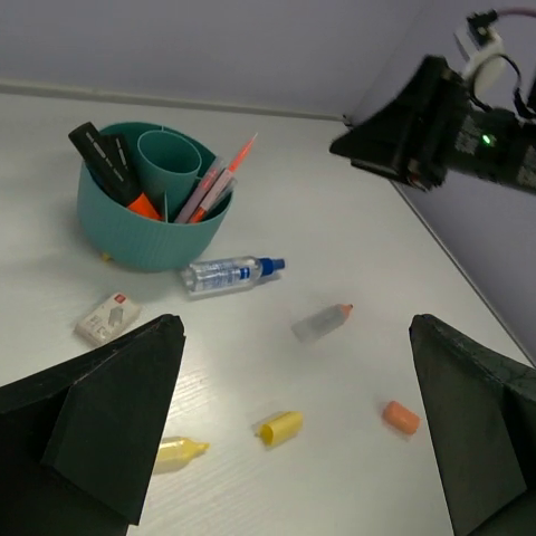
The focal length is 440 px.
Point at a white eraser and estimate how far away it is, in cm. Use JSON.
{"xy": [116, 313], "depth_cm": 40.8}
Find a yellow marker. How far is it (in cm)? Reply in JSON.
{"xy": [280, 429], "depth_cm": 41.5}
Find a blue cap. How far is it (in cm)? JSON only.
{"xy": [270, 265], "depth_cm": 53.4}
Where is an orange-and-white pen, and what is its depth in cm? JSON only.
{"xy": [226, 178], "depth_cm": 45.4}
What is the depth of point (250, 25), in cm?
67.7
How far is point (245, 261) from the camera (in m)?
0.512
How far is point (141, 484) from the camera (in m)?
0.114
